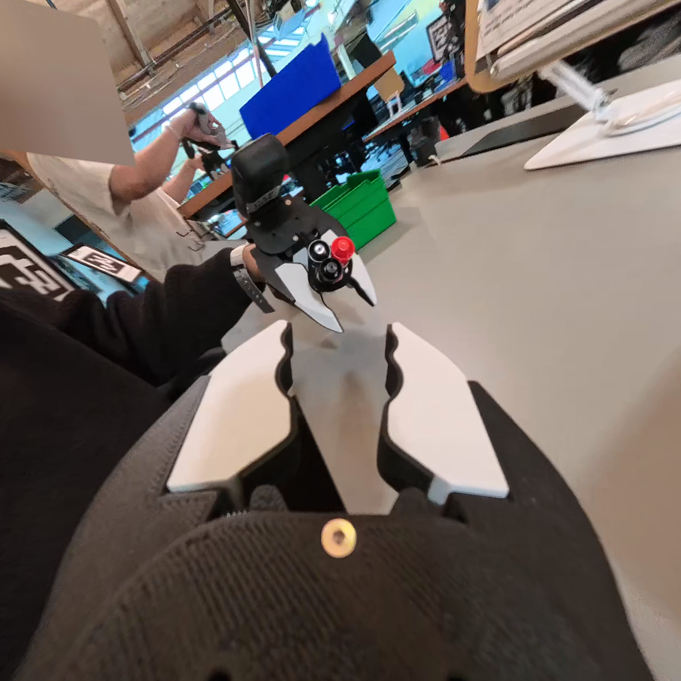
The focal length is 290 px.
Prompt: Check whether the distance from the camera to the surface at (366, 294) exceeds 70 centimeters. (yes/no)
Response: no

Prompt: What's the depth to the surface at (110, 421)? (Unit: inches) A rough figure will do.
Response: around 10 inches

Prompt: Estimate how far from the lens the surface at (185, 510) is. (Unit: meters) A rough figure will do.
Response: around 0.06 meters

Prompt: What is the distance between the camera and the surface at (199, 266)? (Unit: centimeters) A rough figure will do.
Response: around 39 centimeters

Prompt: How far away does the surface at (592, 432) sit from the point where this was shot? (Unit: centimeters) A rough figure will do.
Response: around 16 centimeters

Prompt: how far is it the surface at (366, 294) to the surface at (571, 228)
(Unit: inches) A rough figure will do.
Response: around 9 inches

